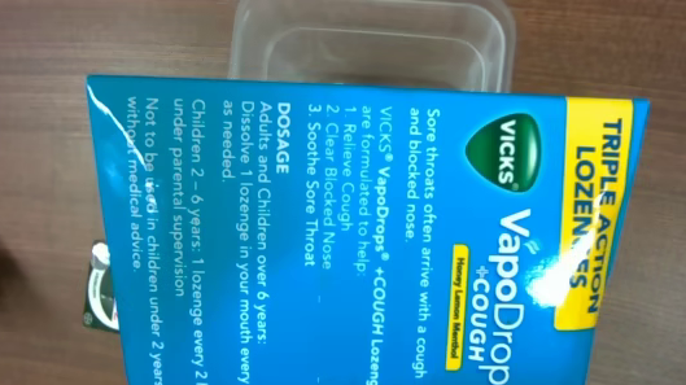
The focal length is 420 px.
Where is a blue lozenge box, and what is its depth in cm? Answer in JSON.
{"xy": [363, 231], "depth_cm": 6.1}
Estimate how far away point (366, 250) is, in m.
0.06
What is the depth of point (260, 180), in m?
0.06
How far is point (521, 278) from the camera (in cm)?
6.3
